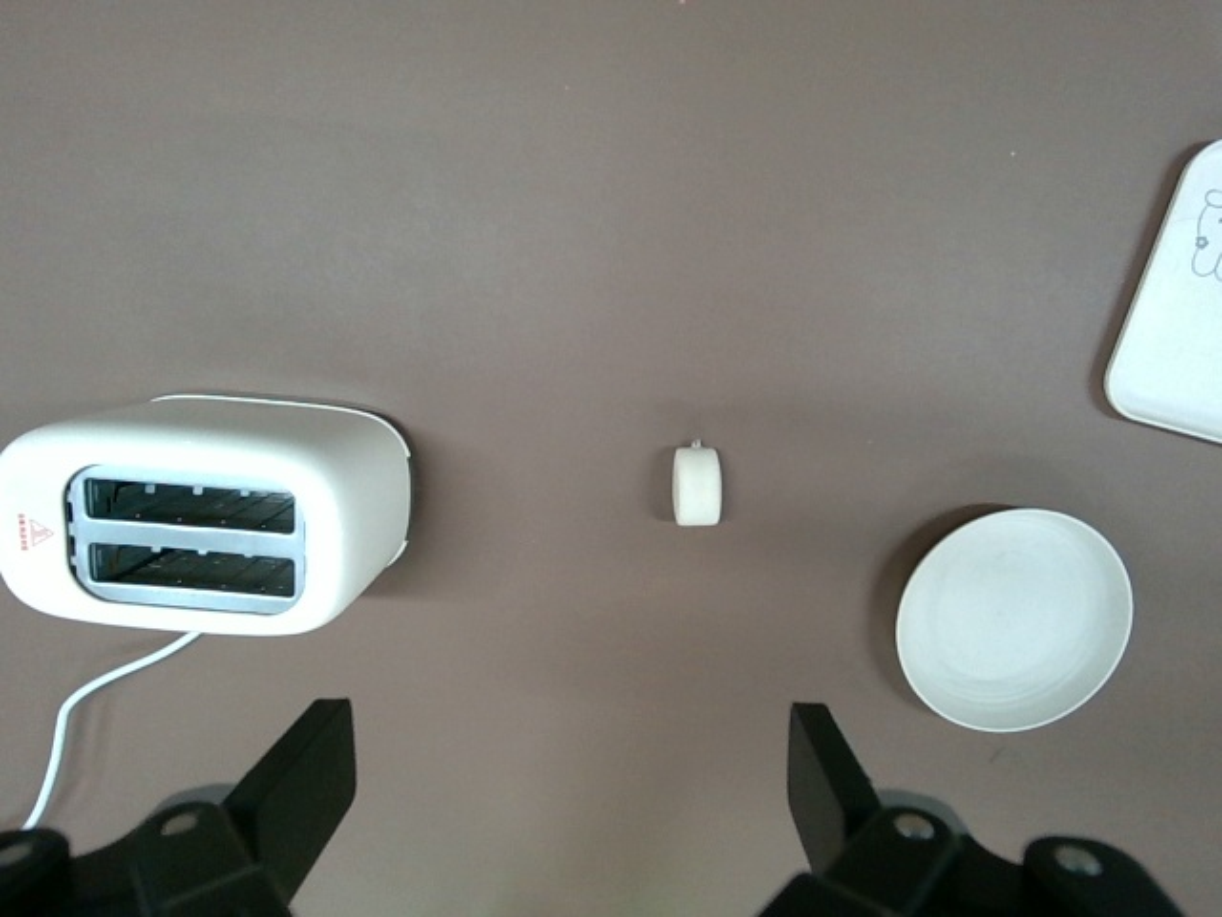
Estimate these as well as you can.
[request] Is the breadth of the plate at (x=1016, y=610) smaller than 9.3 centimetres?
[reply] no
